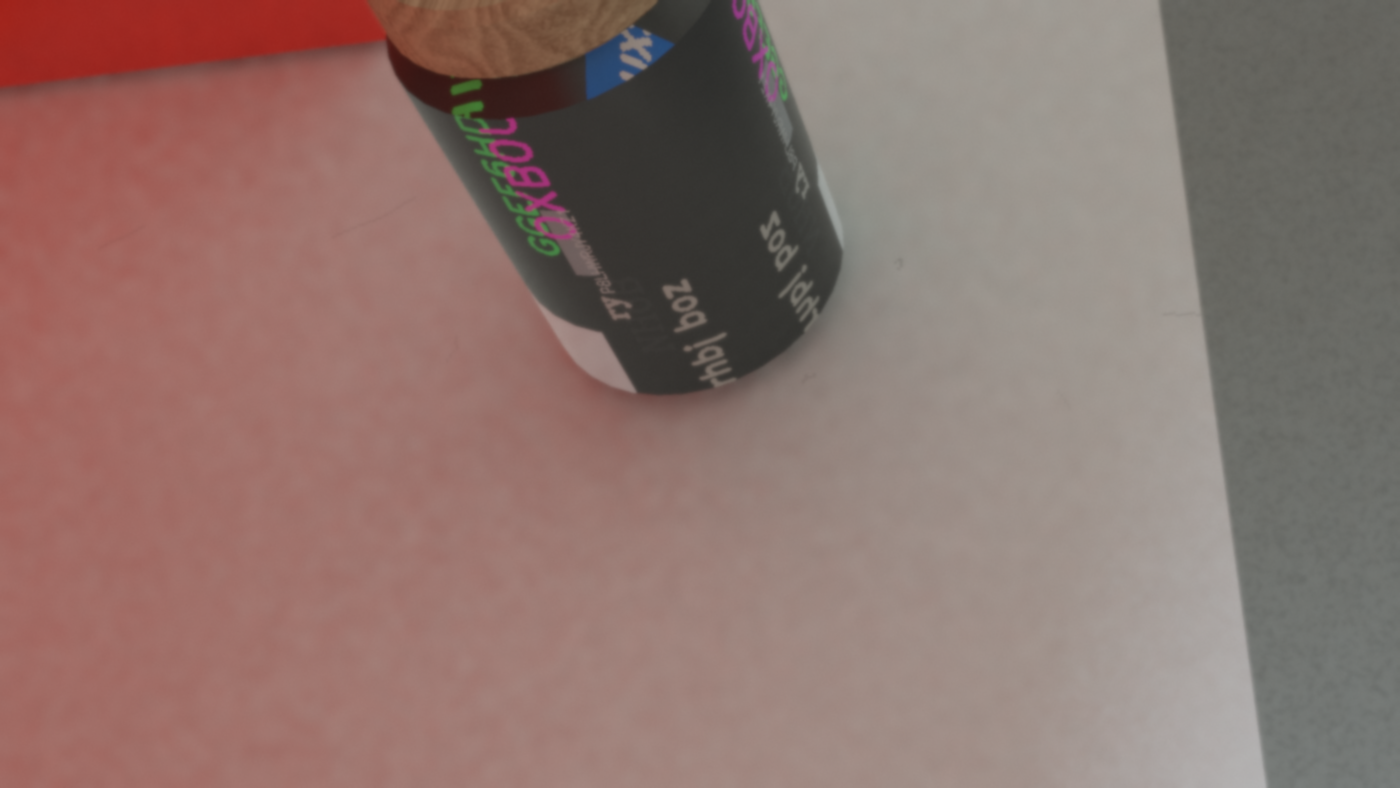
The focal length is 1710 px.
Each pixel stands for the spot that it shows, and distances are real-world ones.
- Any idea how far the point at (370, 97) is from the point at (774, 18)? Roughly is fine. Reply in plain English.
- Somewhere around 0.11 meters.
- From the viewpoint of this shot, is the point at (775, 461) under 0.16 meters away?
- nope
- Where along the depth axis is the point at (774, 18), counting from the camera? Roughly is fine. Reply in plain English.
- 0.40 meters from the camera.
- Where along the depth axis is the point at (418, 685), counting from the camera? Roughly is fine. Reply in plain English.
- The depth is 0.33 meters.
- What's the range from the camera to the point at (1055, 572)? Roughly is fine. Reply in plain English.
- That's 0.30 meters.
